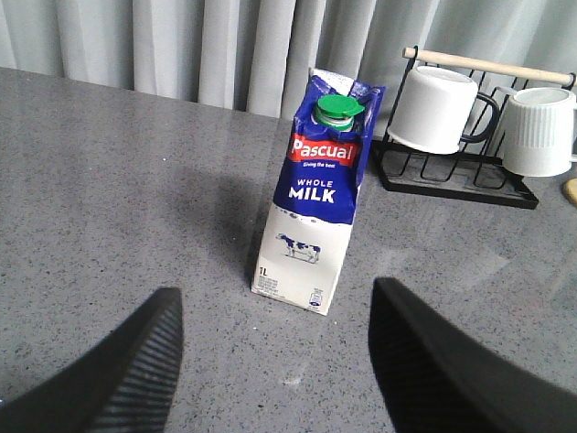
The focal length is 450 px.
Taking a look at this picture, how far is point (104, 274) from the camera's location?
1.366 feet

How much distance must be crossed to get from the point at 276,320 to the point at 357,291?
0.098m

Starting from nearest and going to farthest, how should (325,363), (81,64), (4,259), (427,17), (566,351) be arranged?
(325,363) < (4,259) < (566,351) < (427,17) < (81,64)

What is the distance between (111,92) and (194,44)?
6.15 inches

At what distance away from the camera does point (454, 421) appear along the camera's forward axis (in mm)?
73

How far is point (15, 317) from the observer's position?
1.197 feet

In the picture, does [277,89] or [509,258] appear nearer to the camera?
[509,258]

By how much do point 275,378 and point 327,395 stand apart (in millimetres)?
43

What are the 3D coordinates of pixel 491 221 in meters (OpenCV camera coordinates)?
(0.278, 0.006, 0.619)

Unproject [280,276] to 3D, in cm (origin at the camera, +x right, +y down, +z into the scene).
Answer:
(-0.7, 5.5, 40.9)

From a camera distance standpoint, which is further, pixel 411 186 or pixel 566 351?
pixel 411 186

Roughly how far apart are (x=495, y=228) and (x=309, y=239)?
0.348 metres

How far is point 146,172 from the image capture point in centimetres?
56.2

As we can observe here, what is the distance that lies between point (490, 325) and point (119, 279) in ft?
1.186

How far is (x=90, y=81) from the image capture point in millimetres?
742

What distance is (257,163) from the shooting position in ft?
2.073

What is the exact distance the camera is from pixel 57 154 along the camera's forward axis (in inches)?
22.00

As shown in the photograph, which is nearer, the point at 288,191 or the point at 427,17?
the point at 288,191

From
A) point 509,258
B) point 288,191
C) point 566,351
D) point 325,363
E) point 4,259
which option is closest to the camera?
point 288,191

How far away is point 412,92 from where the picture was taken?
1.844 ft

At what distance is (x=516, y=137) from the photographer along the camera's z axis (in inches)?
23.96

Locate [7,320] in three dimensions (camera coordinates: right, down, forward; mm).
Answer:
(-222, 82, 361)

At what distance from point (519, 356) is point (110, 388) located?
444 mm
